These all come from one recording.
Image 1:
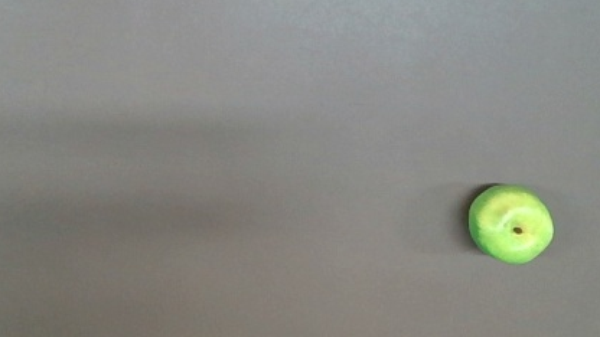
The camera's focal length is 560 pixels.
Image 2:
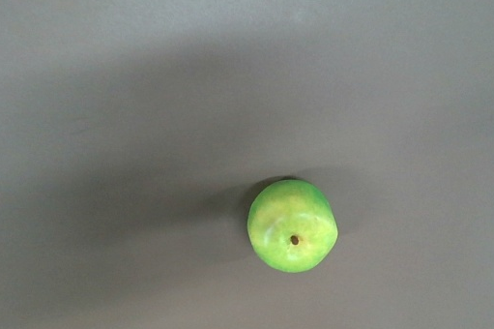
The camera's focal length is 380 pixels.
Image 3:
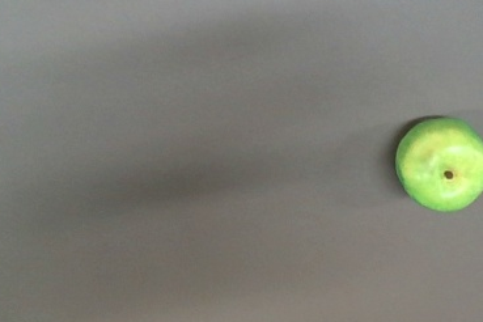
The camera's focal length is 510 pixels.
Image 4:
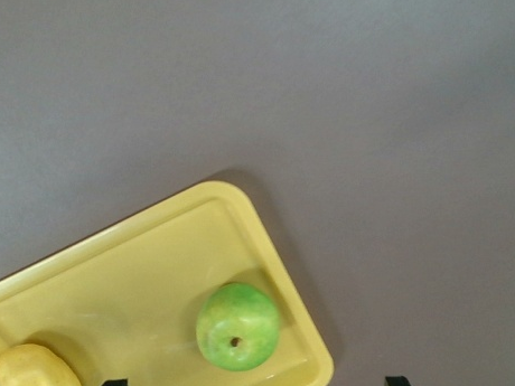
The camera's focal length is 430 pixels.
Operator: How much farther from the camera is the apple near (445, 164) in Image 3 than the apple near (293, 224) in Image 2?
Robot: 10.9 centimeters
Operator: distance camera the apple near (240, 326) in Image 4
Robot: 39.4 centimeters
